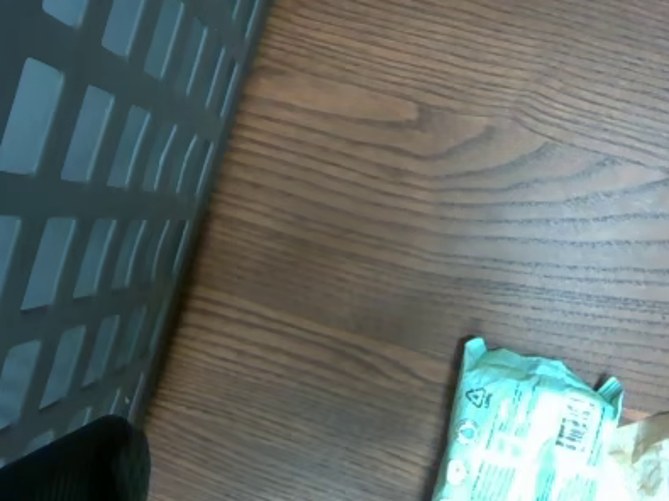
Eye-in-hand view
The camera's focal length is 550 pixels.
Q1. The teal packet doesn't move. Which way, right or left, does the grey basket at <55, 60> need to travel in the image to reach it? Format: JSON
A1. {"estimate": "right"}

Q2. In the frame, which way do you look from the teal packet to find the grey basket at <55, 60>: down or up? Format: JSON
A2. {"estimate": "up"}

